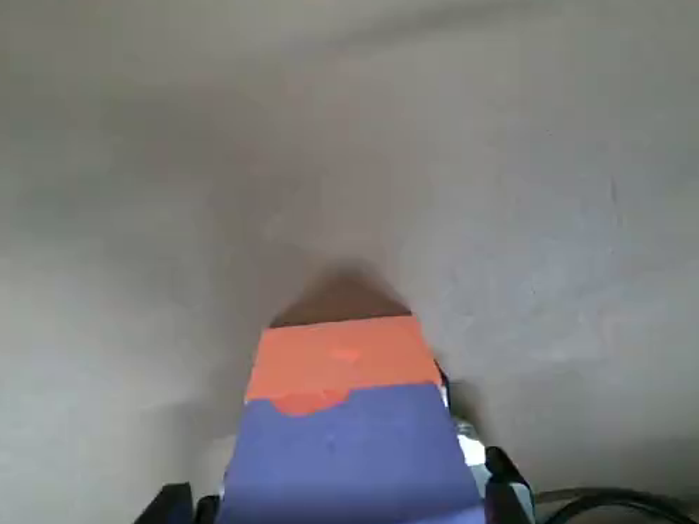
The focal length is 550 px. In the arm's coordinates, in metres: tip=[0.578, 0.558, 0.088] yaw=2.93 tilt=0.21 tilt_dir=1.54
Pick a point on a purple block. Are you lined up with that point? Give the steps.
Purple block: at (345, 483)
Spot straight below the gripper: (343, 493)
Gap right in the image ≈ 0.001 m
Gap up in the image ≈ 0.020 m
Image right, in the arm's axes = (cos(yaw), sin(yaw)) = (cos(2.93), sin(2.93)) = (-0.978, 0.210)
Image up, in the arm's axes = (-sin(yaw), cos(yaw)) = (-0.210, -0.978)
Move = gap right × image right + gap up × image up = 0.001 × (-0.978, 0.210) + 0.020 × (-0.210, -0.978) = (-0.005, -0.019) m
Goal = tip + move = (0.578, 0.558) + (-0.005, -0.019) = (0.573, 0.539) m
Length of the move = √((-0.005)² + (-0.019)²) = 0.01965 m
Lined up (within 0.02 m)? 0.01965 < 0.02, so yes
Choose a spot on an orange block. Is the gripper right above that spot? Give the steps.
Orange block: at (342, 356)
Spot straight below the gripper: (343, 493)
Gap right in the image ≈ -0.001 m
Gap up in the image ≈ 0.022 m
Image right, in the arm's axes = (cos(yaw), sin(yaw)) = (cos(2.93), sin(2.93)) = (-0.978, 0.210)
Image up, in the arm's axes = (-sin(yaw), cos(yaw)) = (-0.210, -0.978)
Move = gap right × image right + gap up × image up = -0.001 × (-0.978, 0.210) + 0.022 × (-0.210, -0.978) = (-0.004, -0.022) m
Goal = tip + move = (0.578, 0.558) + (-0.004, -0.022) = (0.574, 0.536) m
Length of the move = √((-0.004)² + (-0.022)²) = 0.022 m
Lined up (within 0.02 m)? 0.022 ≥ 0.02, so no
